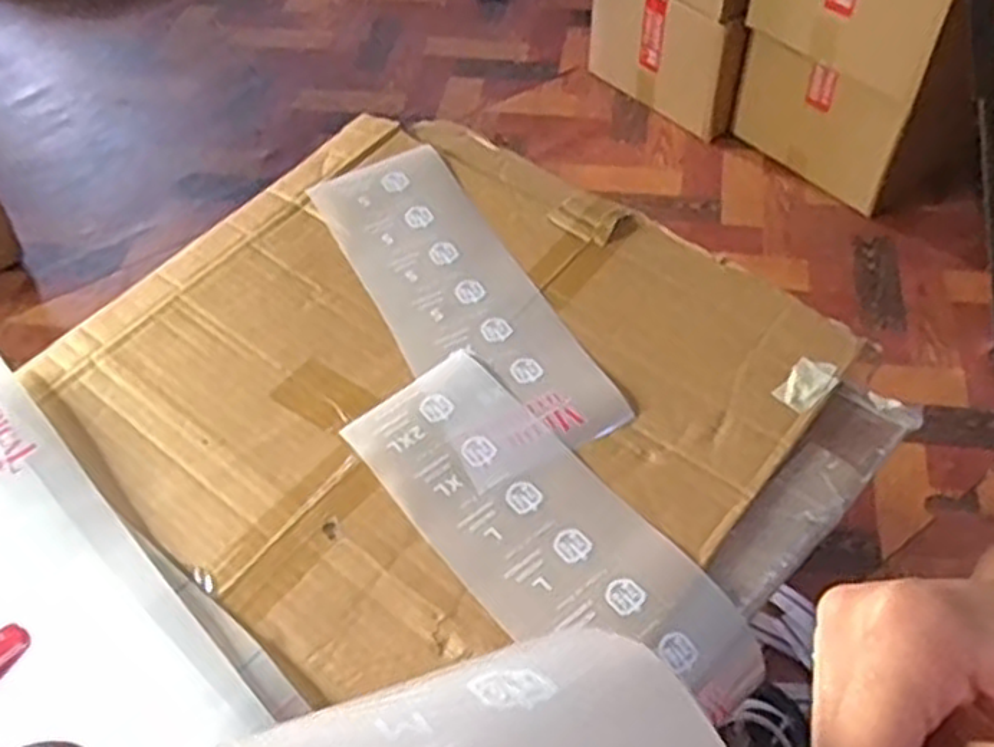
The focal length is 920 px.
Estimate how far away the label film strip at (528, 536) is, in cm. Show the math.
Endpoints: (384, 400), (726, 719)
Actual size ≈ 29.7 cm
Apparent size = √((726 - 384)² + (719 - 400)²) = 468 px
Distance from the camera = focal length × actual size / apparent size = 920 × 29.7 / 468 = 58.4 cm
